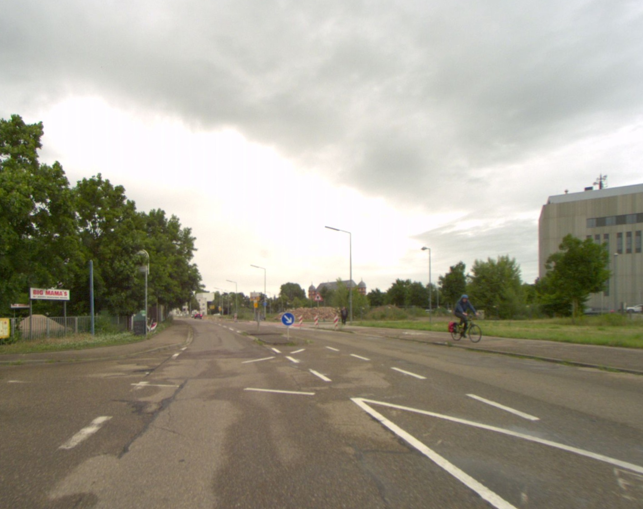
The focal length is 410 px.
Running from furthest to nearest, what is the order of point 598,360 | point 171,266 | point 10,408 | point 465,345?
point 171,266, point 465,345, point 598,360, point 10,408

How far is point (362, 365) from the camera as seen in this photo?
481 inches

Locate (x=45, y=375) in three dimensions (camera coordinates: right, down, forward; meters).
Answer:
(-7.56, 3.21, 9.61)

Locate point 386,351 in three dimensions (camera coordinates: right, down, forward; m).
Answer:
(2.30, 3.74, 16.23)

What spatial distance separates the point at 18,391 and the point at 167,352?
8131mm

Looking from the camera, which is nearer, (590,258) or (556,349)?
(556,349)

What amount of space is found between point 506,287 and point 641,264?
50826 millimetres

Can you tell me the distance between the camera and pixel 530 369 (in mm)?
11618

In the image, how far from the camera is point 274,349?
1728 centimetres

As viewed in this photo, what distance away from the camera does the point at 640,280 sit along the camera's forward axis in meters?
94.6

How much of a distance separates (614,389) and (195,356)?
11309 millimetres

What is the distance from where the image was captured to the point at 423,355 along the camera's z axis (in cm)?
1501

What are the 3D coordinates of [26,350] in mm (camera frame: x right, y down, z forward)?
(-11648, 3636, 13849)

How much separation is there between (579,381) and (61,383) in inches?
461

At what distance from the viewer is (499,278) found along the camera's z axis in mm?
61418

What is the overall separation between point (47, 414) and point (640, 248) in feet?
361

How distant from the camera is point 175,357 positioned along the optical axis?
13633 millimetres

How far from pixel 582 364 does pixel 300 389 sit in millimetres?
7951

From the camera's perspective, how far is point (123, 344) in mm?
16501

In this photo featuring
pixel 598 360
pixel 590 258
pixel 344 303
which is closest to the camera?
pixel 598 360

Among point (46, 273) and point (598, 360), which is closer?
point (598, 360)

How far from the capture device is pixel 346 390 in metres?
8.40

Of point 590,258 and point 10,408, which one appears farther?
point 590,258
